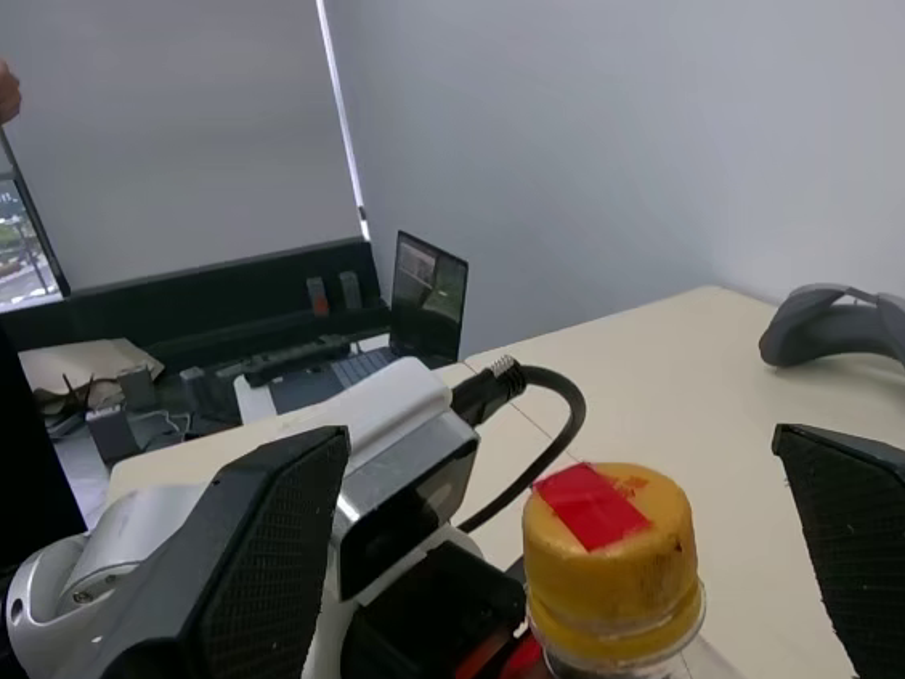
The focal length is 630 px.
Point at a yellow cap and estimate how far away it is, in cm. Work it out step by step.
Position in the image: (615, 602)
Edge pixels: (526, 574), (695, 553)
Size in the image = √((695 - 526)² + (574 - 553)²) = 170 px
True size ≈ 2.6 cm
Distance from the camera = focal length × true size / size in the image = 630 × 2.6 / 170 = 9.6 cm
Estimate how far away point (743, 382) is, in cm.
60.4
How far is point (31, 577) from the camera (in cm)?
23.5
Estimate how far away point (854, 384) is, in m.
0.575
